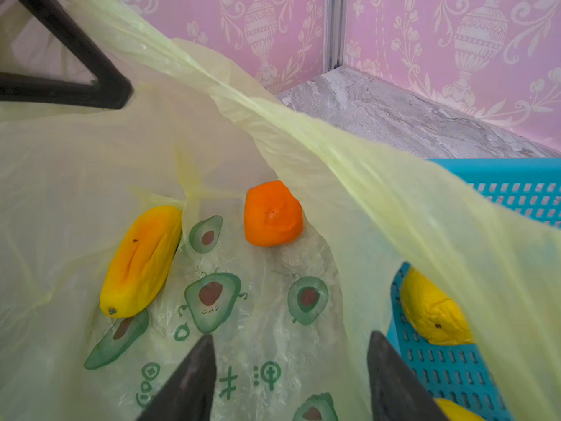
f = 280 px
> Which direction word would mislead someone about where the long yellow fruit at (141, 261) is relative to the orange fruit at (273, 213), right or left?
right
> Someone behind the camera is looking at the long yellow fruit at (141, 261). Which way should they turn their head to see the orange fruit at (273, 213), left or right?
right
